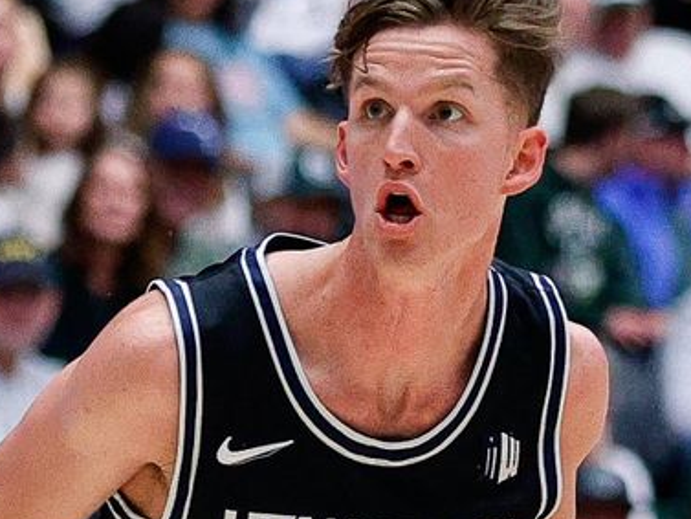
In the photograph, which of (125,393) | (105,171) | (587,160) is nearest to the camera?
(125,393)

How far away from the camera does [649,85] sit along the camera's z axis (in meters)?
21.9

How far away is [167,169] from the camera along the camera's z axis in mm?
17170

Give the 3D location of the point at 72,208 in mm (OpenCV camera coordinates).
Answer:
(-847, -159, 16375)

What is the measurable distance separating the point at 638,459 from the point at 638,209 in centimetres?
175

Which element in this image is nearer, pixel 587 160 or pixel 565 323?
pixel 565 323

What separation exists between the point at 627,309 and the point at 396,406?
11.7 m

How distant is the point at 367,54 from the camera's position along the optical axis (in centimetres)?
720

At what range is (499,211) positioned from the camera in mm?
7390

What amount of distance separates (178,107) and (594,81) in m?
3.52

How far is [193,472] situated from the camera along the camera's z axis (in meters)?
7.13

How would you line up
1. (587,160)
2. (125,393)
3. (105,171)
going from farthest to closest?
(587,160) → (105,171) → (125,393)

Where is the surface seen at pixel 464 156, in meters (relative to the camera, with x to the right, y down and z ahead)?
(0.16, -0.14, 7.11)

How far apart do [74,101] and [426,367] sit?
1031 cm

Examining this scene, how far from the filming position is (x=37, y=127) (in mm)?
17616

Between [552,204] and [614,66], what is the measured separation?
267 centimetres

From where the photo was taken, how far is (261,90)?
778 inches

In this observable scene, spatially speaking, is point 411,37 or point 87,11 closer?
point 411,37

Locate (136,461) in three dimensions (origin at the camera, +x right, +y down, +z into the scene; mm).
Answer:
(-280, 270, 7076)

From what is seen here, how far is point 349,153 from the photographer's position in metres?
7.18

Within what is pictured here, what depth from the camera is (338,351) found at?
7.33m

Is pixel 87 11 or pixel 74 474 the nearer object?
pixel 74 474

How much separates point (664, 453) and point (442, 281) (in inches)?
444
